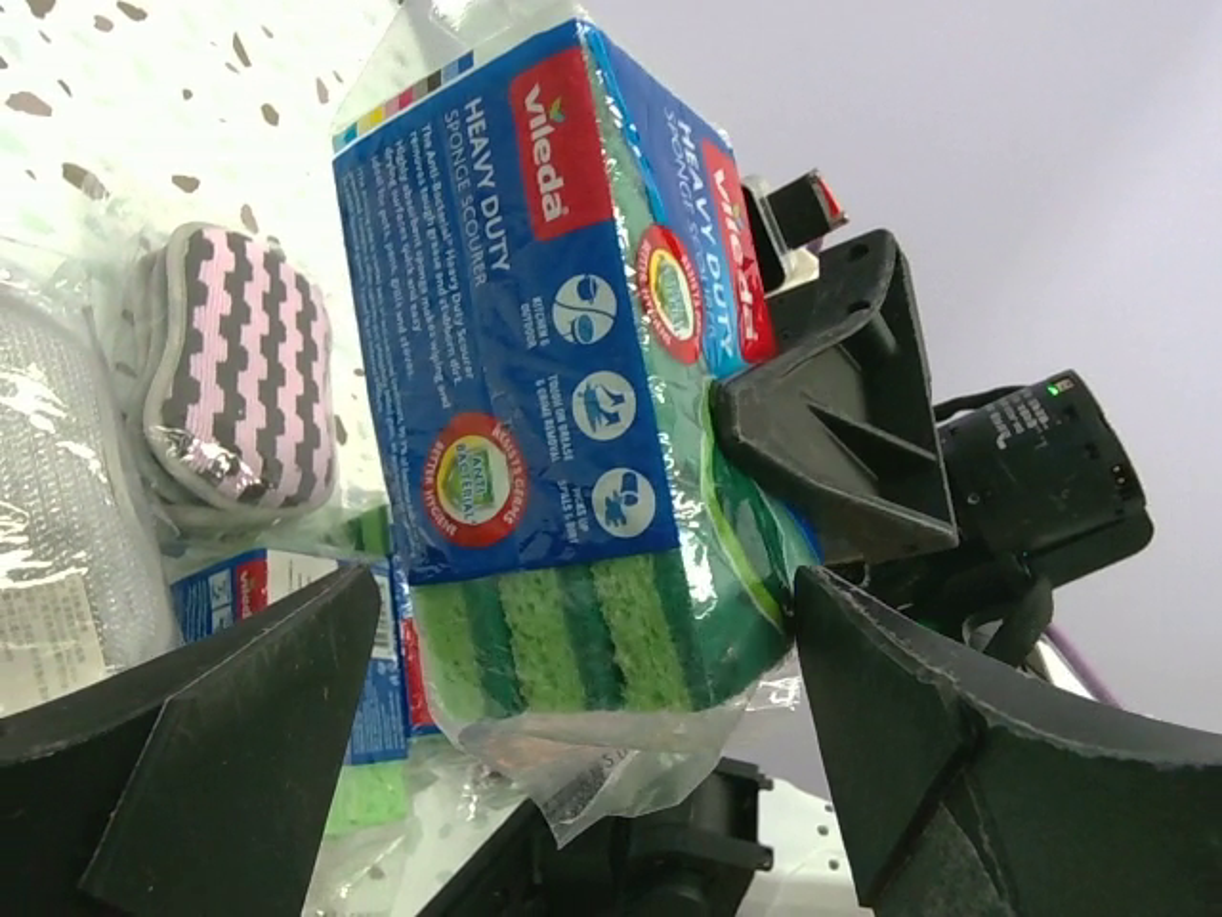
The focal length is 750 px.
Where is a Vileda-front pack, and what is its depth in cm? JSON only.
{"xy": [558, 287], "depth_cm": 12.9}
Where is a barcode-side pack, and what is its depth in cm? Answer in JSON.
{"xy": [218, 597], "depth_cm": 30.4}
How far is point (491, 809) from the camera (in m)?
0.46
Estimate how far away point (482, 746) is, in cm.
14.6
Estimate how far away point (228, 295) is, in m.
0.34
